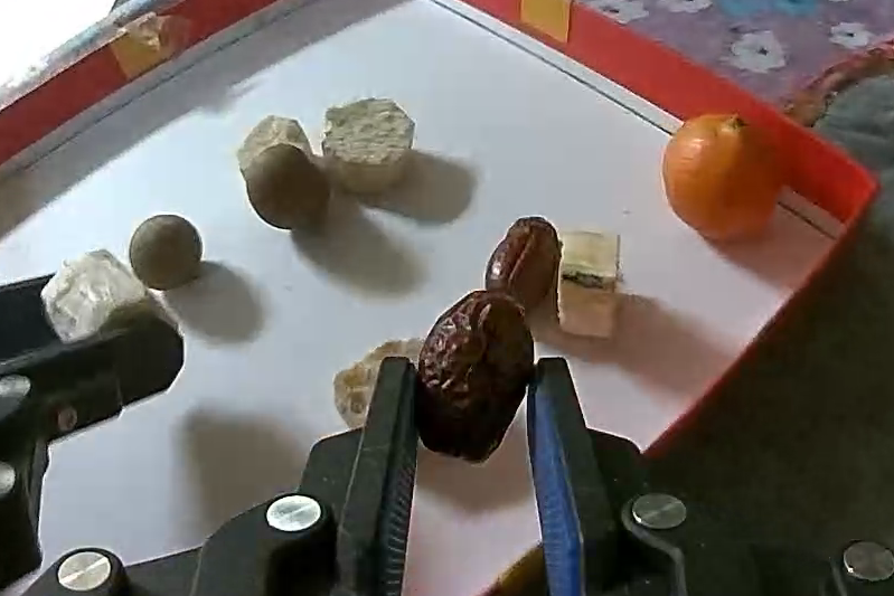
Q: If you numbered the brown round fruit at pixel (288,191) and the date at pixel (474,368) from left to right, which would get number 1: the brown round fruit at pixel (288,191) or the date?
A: the brown round fruit
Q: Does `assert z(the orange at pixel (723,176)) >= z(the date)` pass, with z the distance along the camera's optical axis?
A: yes
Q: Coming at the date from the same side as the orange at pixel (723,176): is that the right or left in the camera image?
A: right
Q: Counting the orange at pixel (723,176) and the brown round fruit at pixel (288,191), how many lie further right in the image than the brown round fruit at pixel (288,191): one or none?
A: one
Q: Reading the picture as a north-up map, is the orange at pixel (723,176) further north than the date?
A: yes
